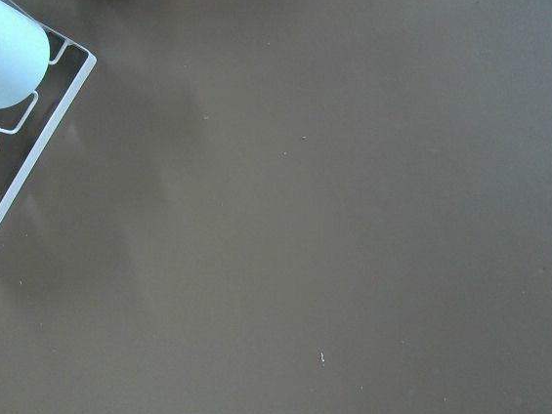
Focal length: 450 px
Query: From the camera, how far is the spot at pixel (x=536, y=229)?
A: 396 millimetres
B: 745 millimetres
Result: A
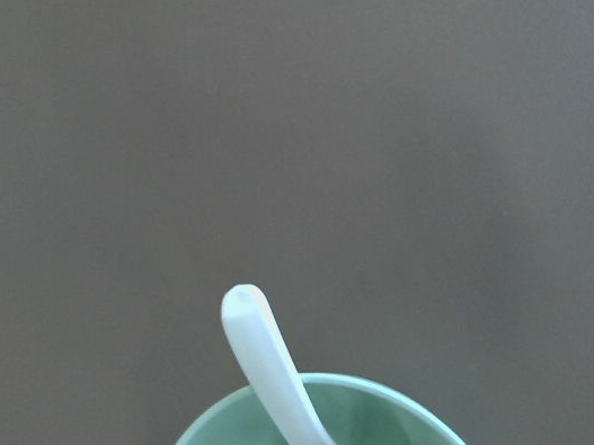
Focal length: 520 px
Query: From the camera, how far is the spot at pixel (x=165, y=353)?
A: 253 millimetres
B: 153 millimetres
C: 417 millimetres
Result: A
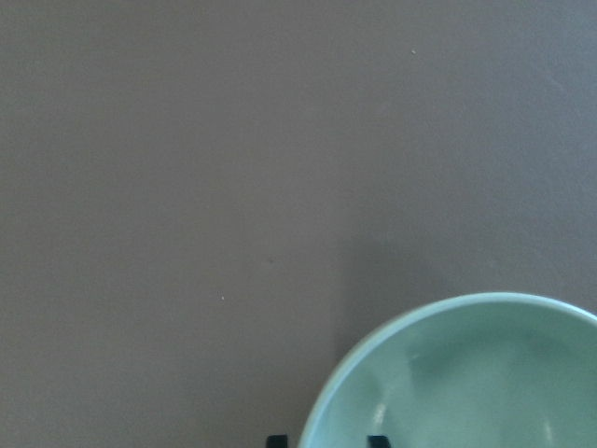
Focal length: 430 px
Query: From the camera, how far is the spot at pixel (x=532, y=103)?
A: 199 millimetres
B: 307 millimetres
Result: A
